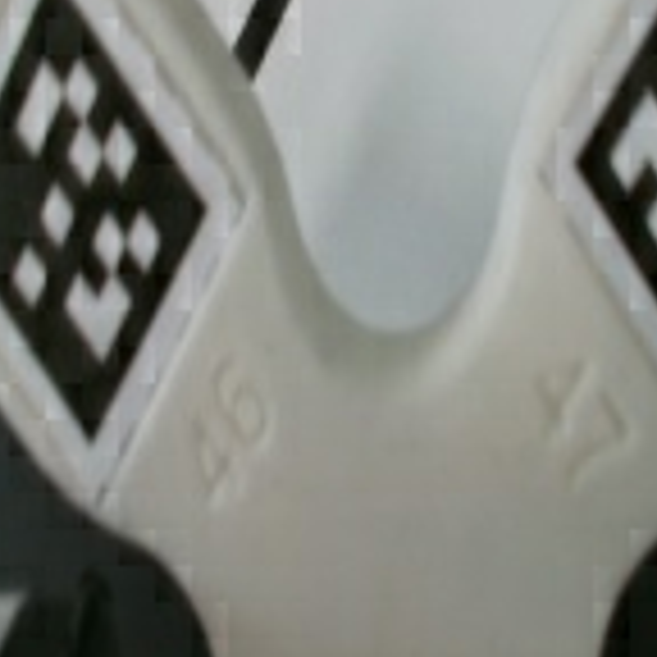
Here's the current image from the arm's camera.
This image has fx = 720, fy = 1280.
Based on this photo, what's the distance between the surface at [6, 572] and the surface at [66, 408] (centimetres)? 6.1
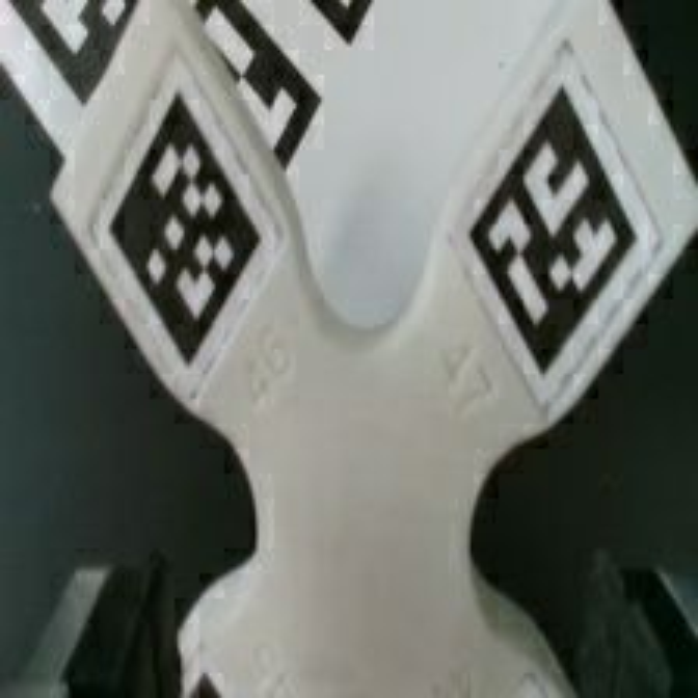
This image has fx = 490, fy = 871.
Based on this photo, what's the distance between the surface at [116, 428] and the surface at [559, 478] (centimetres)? 12.2
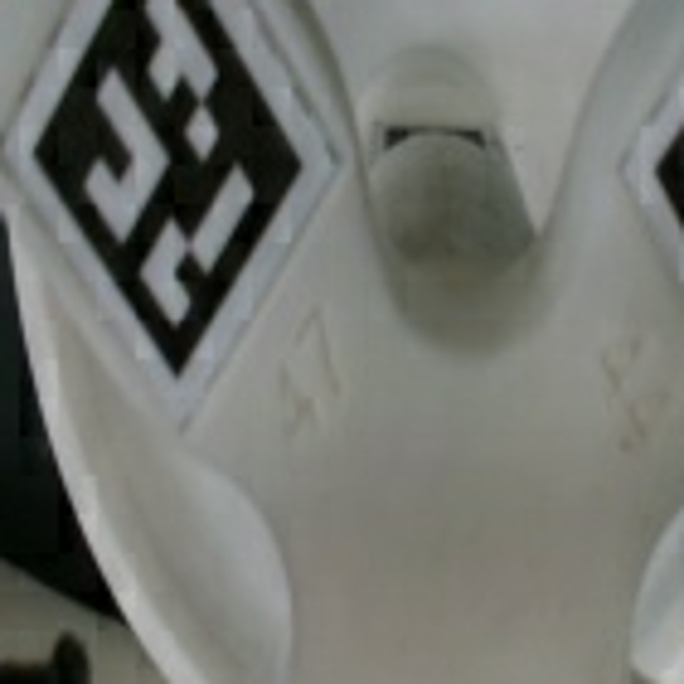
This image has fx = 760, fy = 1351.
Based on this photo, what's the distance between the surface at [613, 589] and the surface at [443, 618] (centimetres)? 2.1
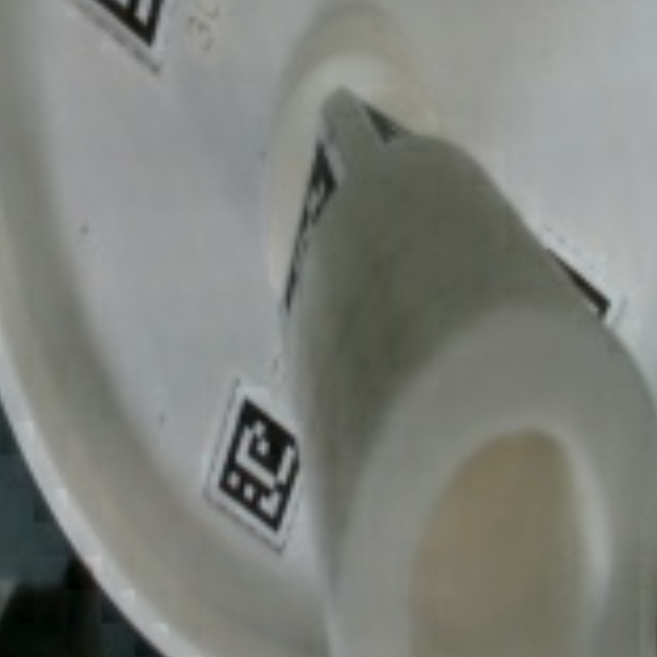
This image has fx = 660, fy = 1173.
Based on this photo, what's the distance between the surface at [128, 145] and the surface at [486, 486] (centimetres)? 12.1
